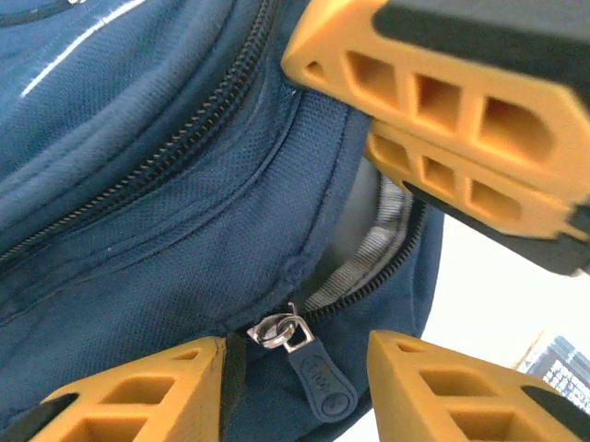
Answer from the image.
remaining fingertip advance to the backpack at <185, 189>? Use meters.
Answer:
0.009 m
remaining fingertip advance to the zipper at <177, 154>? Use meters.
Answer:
0.008 m
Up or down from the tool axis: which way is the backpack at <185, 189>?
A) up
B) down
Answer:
A
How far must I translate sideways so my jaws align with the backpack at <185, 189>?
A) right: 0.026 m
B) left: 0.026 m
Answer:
B
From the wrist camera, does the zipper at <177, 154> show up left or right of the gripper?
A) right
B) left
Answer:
B
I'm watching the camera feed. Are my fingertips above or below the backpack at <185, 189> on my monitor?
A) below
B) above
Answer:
A
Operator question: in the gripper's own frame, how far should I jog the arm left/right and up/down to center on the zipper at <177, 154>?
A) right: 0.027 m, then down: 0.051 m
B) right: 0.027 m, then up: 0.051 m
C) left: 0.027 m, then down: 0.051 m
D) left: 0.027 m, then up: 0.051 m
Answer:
D
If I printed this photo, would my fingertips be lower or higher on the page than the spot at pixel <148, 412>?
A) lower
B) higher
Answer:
B
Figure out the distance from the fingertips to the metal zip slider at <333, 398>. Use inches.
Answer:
0.7 in
